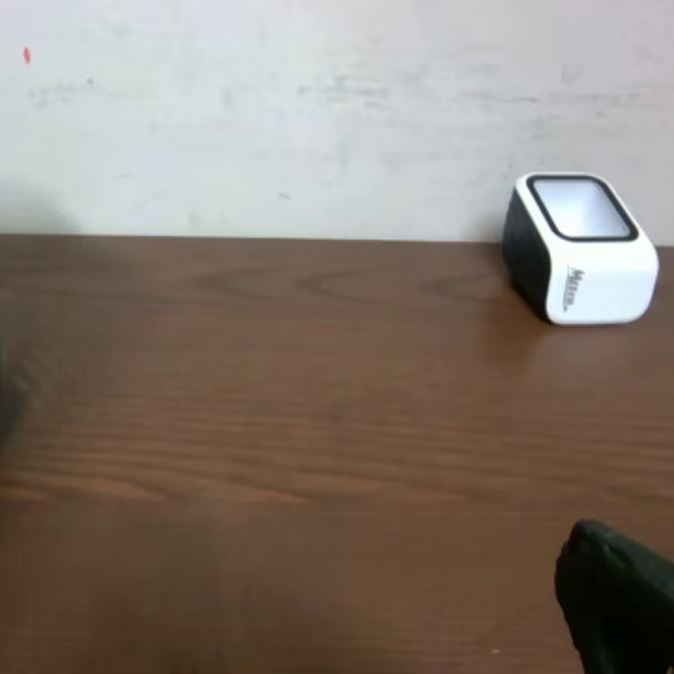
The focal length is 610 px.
| the white barcode scanner left-right relation to gripper | right |
| the white barcode scanner depth along approach from the fingertips (inches) | 14.2 |
